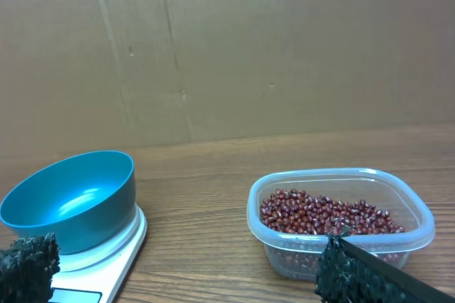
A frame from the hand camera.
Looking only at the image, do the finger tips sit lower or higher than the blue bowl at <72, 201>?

lower

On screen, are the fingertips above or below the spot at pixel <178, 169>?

below

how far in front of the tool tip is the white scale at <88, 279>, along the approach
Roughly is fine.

roughly 0.14 m

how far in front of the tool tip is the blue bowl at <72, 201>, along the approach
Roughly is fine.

roughly 0.27 m

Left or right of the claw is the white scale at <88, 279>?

left

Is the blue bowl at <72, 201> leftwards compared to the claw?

yes

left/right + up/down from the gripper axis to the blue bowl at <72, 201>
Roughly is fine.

left: 0.18 m / down: 0.17 m

